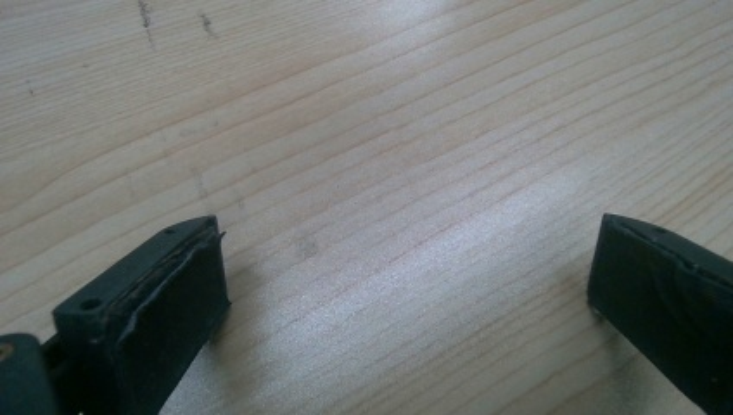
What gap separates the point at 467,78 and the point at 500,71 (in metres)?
0.012

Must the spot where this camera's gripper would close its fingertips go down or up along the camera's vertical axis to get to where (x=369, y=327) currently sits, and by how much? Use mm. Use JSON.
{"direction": "down", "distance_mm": 23}

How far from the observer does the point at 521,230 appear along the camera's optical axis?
0.350ft

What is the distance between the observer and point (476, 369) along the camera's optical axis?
9.1 cm

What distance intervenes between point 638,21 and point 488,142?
87mm

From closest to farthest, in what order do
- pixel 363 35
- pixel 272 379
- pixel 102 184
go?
pixel 272 379 → pixel 102 184 → pixel 363 35

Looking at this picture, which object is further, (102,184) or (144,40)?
(144,40)

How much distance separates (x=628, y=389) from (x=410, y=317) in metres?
0.054

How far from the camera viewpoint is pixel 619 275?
77mm

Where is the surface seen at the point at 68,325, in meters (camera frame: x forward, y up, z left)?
(0.054, -0.017, 0.043)

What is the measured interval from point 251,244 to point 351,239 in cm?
2.8

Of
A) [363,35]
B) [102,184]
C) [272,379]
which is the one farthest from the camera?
[363,35]

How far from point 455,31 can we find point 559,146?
59 mm

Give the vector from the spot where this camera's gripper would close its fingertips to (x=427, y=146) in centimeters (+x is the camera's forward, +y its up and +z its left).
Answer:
(0.5, 2.7, -1.0)

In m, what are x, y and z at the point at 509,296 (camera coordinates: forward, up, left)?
(0.099, -0.023, -0.037)

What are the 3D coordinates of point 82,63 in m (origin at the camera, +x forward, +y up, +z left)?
(0.136, 0.053, 0.104)

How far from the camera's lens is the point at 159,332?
0.064 meters

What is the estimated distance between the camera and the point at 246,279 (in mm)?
101

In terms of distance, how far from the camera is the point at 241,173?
0.378ft

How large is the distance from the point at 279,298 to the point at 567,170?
0.307ft

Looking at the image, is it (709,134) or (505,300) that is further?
(709,134)

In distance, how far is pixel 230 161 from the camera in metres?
0.117

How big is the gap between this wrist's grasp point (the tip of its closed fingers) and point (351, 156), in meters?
0.028

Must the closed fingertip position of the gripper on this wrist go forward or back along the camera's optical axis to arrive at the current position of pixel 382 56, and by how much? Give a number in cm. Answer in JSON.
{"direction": "forward", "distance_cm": 2.2}

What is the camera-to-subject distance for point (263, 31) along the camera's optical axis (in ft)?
0.467

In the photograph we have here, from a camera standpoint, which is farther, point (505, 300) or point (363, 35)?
point (363, 35)

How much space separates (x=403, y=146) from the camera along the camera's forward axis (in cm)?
11.9
